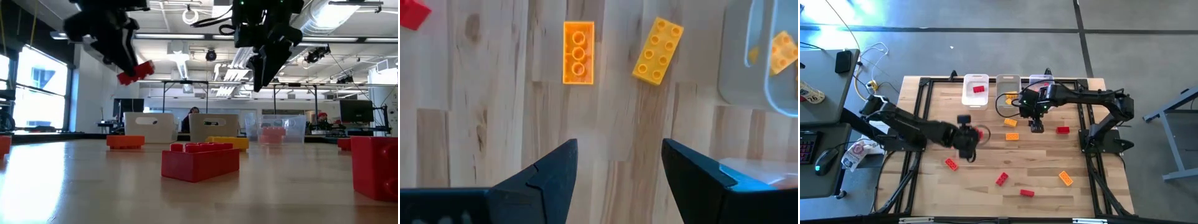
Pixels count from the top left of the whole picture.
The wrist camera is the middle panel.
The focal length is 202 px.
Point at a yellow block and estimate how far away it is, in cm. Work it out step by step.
Pixel: (657, 51)
Edge pixels: (645, 80), (670, 22)
Size in the image = sqrt((670 - 645)^2 + (80 - 22)^2) = 63 px
True size: about 6.5 cm
Distance from the camera = focal length * true size / size in the image = 202 * 6.5 / 63 = 20.8 cm
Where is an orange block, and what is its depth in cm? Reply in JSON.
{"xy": [578, 53], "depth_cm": 21.4}
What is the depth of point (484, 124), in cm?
24.1
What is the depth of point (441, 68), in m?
0.238
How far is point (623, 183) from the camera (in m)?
0.243
